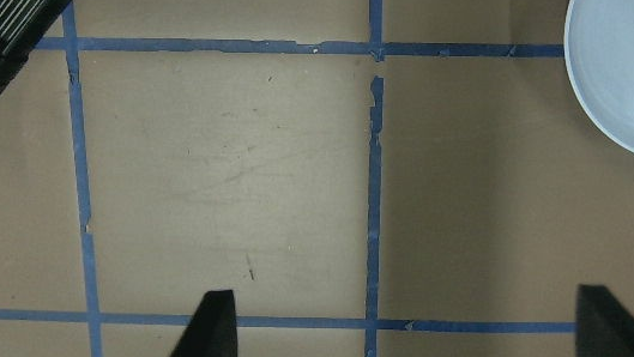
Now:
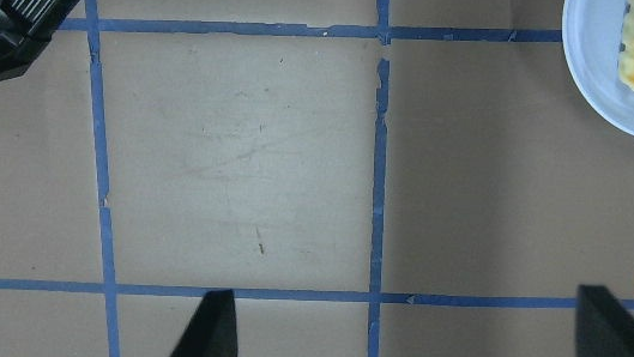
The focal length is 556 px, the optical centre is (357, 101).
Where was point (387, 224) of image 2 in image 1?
[383, 248]
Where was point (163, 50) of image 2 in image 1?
[146, 70]
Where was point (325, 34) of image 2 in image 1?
[315, 51]
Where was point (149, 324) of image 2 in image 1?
[135, 354]
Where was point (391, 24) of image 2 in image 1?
[384, 40]
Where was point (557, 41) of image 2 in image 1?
[559, 56]
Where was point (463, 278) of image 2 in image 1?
[462, 303]
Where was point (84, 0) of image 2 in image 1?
[62, 18]
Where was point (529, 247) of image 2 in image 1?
[531, 270]
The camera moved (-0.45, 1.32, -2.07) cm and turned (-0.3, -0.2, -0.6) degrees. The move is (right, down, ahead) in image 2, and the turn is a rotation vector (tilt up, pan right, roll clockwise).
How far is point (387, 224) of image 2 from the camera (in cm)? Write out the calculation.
Match in image 1: (383, 248)
Lens distortion: small
Corrected for the turn = (383, 248) rotated by (0.3, 0.2, 0.6) degrees = (383, 245)
Shift in y = 245 - 224 = 21 px
Pixels from centre = 245 - 101 = 144 px
Depth = (focal length * move down - pixels from centre * move ahead) / shift = (556 * 1.32 - 144 * (-2.07)) / 21 = (733.92 - (-298.08)) / 21 = 1032 / 21 = 49.1 cm
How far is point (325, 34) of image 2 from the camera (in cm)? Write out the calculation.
Match in image 1: (315, 51)
Lens distortion: small
Corrected for the turn = (315, 51) rotated by (0.3, 0.2, 0.6) degrees = (317, 48)
Shift in y = 48 - 34 = 14 px
Pixels from centre = 48 - 101 = -53 px
Depth = (focal length * move down - pixels from centre * move ahead) / shift = (556 * 1.32 - (-53) * (-2.07)) / 14 = (733.92 - 109.71) / 14 = 624.21 / 14 = 44.6 cm
